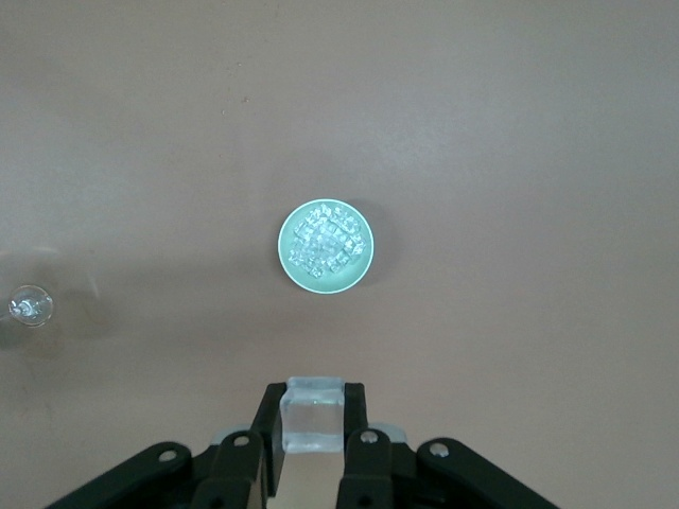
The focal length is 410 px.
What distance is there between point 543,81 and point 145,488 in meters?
0.67

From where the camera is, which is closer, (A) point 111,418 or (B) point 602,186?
(B) point 602,186

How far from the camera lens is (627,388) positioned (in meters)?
0.66

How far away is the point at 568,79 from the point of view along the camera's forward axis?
58.6 centimetres

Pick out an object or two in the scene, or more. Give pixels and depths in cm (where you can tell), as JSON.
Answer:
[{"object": "green bowl", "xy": [286, 261], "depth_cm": 59.2}, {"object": "clear ice cube", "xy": [312, 421]}]

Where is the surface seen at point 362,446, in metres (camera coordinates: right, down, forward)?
(0.006, 0.052, 0.112)

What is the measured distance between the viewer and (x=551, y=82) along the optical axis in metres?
0.59

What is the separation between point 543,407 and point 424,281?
29.2 cm

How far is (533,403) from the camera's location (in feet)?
2.18

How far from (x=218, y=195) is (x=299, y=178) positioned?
0.13m

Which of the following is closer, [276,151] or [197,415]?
[276,151]

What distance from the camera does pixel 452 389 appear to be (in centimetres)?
66.4

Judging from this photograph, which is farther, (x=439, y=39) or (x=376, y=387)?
(x=376, y=387)

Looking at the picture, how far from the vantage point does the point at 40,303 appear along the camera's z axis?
0.65m

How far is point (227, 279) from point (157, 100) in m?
0.28

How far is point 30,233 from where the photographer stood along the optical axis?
2.081 ft

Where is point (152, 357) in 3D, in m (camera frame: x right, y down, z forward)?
(-0.308, 0.165, 0.663)

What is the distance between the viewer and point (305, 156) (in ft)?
2.00
